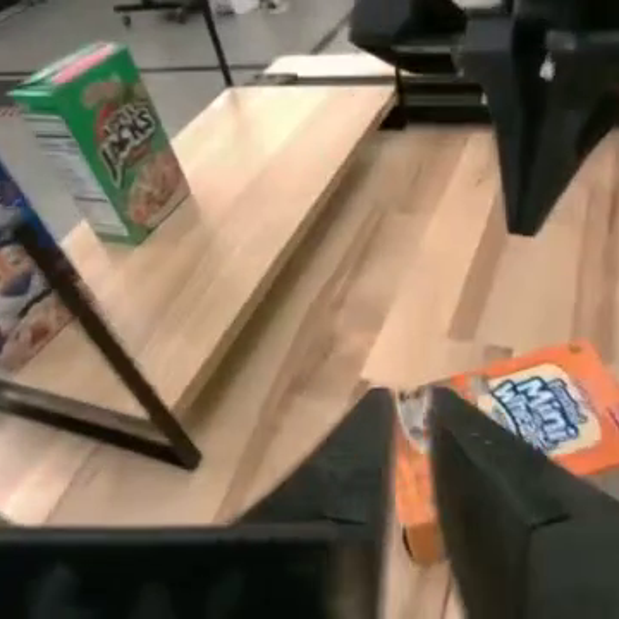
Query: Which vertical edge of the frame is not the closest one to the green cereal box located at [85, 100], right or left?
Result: right
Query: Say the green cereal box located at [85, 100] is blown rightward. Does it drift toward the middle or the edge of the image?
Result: the middle
